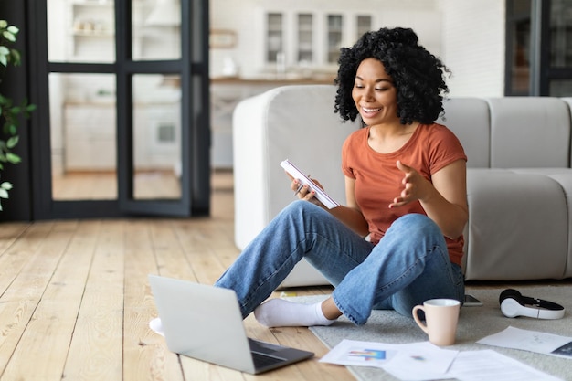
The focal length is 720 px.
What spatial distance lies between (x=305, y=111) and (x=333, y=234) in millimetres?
804

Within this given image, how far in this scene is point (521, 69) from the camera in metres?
6.52

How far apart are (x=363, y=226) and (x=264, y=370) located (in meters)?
0.59

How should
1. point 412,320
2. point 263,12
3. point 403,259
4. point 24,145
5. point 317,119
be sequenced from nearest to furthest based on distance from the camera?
point 403,259
point 412,320
point 317,119
point 24,145
point 263,12

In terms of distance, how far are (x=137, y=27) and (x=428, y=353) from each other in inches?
134

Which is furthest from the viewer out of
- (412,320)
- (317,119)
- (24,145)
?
(24,145)

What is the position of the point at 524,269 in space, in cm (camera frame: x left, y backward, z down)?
(-87, -262, 29)

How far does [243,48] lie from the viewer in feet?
31.6

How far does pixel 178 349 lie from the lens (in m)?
1.80

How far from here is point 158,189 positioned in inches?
187

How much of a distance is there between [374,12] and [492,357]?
8603mm

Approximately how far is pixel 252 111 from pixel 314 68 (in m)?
6.90

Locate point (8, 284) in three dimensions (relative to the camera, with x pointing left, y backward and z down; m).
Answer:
(1.02, -2.66, 0.35)

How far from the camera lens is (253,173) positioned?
9.27 feet

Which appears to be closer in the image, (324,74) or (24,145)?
(24,145)

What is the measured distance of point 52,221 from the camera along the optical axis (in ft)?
14.5

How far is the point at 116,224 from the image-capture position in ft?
14.3

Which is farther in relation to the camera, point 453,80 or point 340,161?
point 453,80

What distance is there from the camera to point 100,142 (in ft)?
15.6

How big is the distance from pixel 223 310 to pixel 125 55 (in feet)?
10.6

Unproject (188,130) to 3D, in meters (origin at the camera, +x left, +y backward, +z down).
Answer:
(0.60, -4.47, -0.37)

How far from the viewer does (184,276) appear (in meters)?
2.84

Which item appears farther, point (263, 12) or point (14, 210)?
point (263, 12)
